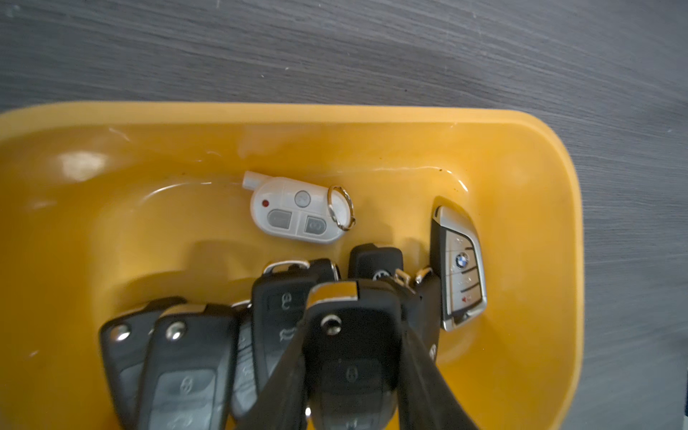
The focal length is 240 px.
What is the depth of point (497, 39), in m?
0.19
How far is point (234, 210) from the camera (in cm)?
12.5
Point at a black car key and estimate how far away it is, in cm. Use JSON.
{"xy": [185, 391], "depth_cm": 9.1}
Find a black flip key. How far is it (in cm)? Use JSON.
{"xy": [376, 262], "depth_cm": 13.3}
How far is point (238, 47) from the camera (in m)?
0.13
